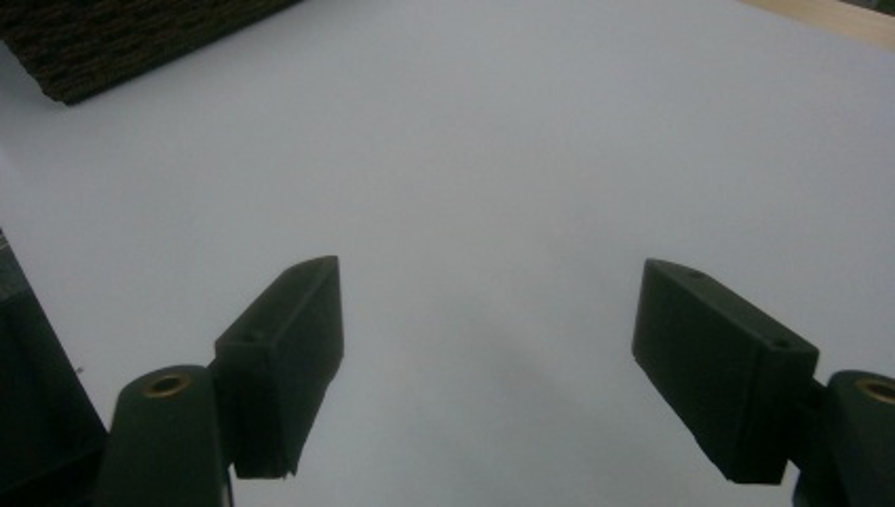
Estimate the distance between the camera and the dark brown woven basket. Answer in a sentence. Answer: From the lens, the dark brown woven basket is about 30.8 cm away.
